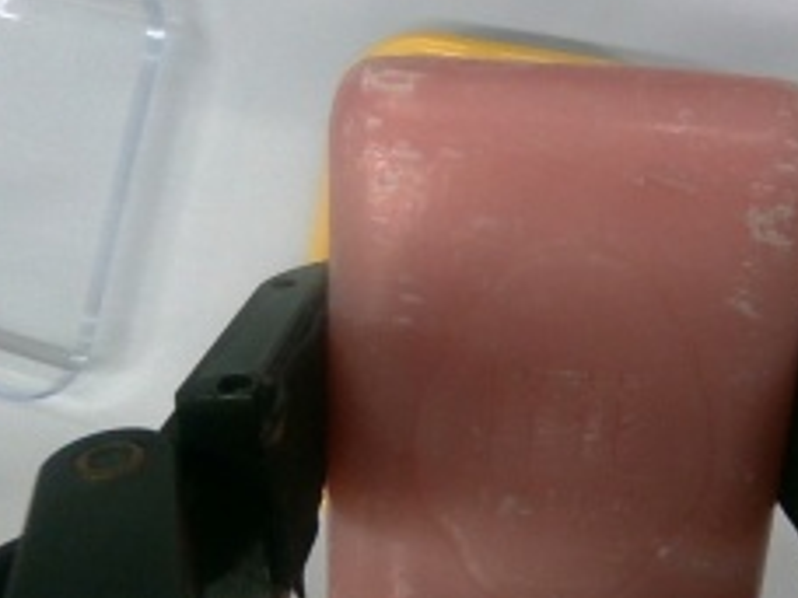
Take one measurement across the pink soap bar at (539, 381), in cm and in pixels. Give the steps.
Real span ≈ 4.3 cm
Endpoints: (334, 381), (792, 381)
Span in pixels = 792 - 334 = 458 px
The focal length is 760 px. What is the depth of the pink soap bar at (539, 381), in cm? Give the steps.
Depth = focal length * real span / span in pixels = 760 * 4.3 / 458 = 7.1 cm
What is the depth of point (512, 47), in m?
0.23
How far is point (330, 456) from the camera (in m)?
0.08
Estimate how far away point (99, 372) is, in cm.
25.0
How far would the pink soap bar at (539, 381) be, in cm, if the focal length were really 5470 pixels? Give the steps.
Depth = focal length * real span / span in pixels = 5470 * 4.3 / 458 = 51.4 cm
